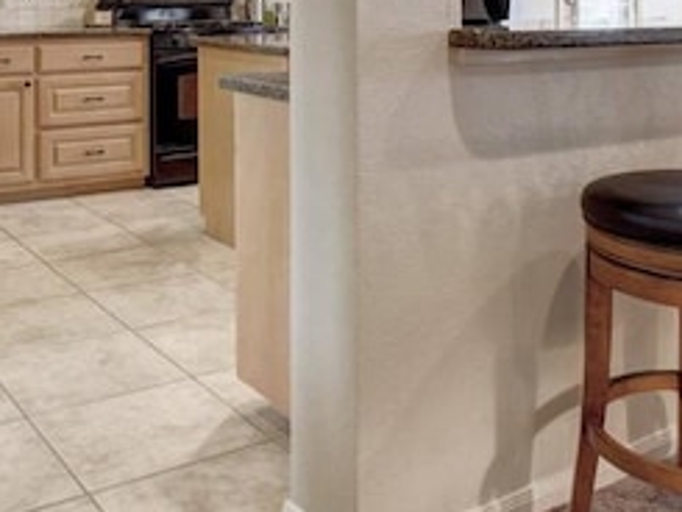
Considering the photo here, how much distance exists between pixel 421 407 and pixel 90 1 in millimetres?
5017

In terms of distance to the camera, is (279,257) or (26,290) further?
(26,290)

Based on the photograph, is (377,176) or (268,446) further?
(268,446)

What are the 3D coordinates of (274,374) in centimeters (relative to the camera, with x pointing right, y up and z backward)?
(-16, -28, -259)

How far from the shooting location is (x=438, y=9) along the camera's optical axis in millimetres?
1821

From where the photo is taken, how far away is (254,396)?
287 centimetres

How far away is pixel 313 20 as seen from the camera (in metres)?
1.86

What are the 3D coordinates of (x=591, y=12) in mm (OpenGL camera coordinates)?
(1883, 1826, -7459)

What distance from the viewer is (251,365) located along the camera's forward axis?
2706mm

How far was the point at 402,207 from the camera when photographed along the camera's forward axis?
1846 millimetres

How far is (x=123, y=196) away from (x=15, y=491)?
11.8ft

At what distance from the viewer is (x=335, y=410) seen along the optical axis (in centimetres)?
194

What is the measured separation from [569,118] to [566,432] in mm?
659

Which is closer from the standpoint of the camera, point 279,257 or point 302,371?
point 302,371

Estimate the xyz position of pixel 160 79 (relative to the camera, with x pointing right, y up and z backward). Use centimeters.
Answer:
(-103, 102, -593)

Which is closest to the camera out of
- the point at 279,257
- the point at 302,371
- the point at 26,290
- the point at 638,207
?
the point at 638,207

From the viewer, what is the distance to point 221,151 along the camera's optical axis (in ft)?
14.9

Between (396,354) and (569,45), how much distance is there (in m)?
0.66

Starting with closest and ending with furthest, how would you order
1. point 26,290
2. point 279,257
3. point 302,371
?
point 302,371, point 279,257, point 26,290

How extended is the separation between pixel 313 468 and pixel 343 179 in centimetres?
58

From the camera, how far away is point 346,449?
192 cm

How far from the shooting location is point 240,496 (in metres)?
2.31

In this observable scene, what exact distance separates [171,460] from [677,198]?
53.3 inches
